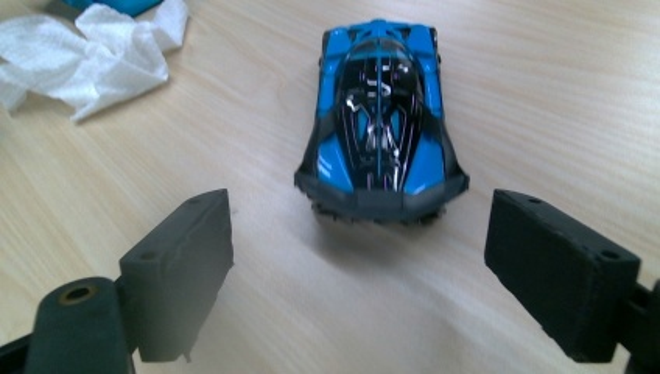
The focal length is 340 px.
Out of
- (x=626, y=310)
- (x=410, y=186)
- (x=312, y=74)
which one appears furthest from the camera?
(x=312, y=74)

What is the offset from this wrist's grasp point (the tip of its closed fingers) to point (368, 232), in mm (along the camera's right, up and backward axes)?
(10, -13, -47)

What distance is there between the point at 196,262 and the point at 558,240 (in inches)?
3.12

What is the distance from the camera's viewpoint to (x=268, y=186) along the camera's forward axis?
17.9cm

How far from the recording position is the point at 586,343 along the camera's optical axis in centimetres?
6.7

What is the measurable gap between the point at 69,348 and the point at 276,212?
4.79 inches

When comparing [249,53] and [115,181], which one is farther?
[249,53]

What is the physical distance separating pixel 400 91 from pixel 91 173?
0.181 m

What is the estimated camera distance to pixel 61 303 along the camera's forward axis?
5.9 centimetres

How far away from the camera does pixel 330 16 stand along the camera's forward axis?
0.253m

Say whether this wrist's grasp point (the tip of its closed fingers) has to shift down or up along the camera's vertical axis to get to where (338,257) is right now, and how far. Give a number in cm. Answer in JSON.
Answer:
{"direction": "down", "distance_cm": 2.4}

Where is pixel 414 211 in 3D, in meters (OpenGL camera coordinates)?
(0.032, -0.009, -0.127)

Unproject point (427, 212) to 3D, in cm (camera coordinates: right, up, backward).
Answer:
(3.8, -1.0, -12.9)

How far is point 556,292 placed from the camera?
72 mm

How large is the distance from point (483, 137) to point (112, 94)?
0.225 meters

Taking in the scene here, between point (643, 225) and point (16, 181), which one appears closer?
point (643, 225)

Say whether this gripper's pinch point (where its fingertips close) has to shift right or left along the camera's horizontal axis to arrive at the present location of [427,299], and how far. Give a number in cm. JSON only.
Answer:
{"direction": "right", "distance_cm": 3.2}

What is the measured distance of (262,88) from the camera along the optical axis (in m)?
0.219

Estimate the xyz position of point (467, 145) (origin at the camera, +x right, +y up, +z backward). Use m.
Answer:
(0.074, 0.022, -0.178)

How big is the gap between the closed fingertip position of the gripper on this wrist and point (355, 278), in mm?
48

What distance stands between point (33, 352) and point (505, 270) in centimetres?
9.8

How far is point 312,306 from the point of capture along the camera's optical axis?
0.144 m

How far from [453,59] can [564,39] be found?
0.232ft

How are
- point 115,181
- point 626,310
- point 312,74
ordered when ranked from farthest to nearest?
point 312,74 > point 115,181 > point 626,310

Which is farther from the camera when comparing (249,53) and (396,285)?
(249,53)

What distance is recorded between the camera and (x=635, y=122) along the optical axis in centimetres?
17.4

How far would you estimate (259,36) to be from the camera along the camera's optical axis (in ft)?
0.818
